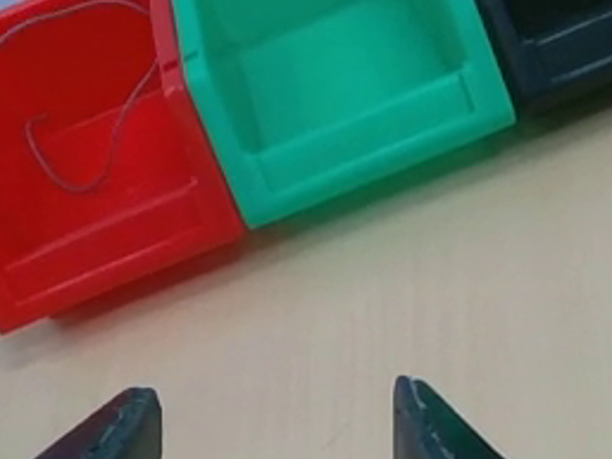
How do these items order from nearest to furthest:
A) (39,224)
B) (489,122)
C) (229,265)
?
(489,122) < (229,265) < (39,224)

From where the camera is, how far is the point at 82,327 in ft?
1.420

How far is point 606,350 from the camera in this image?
330mm

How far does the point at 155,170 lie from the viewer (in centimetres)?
49.2

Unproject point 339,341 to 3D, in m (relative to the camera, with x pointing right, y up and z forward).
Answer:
(0.013, -0.045, 0.375)

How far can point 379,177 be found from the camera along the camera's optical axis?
40.1cm

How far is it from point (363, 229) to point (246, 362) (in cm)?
7.9

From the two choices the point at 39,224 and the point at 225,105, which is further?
the point at 39,224

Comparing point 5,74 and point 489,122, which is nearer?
point 489,122

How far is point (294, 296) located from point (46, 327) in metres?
0.125

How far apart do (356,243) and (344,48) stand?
0.469 feet

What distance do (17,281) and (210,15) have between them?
0.182 meters

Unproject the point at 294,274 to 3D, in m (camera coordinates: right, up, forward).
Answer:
(-0.005, -0.020, 0.409)

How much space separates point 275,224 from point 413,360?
0.110 metres

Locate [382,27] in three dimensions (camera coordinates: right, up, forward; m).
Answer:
(0.041, 0.107, 0.509)

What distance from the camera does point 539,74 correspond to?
0.387 metres

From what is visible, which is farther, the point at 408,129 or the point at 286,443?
the point at 408,129

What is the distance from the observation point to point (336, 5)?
20.94 inches

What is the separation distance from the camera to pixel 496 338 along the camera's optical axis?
1.148 ft

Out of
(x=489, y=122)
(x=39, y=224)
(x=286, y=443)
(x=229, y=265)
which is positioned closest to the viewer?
(x=286, y=443)

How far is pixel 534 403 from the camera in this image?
0.325 meters

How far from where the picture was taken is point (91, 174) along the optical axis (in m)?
0.509

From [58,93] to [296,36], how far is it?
137mm
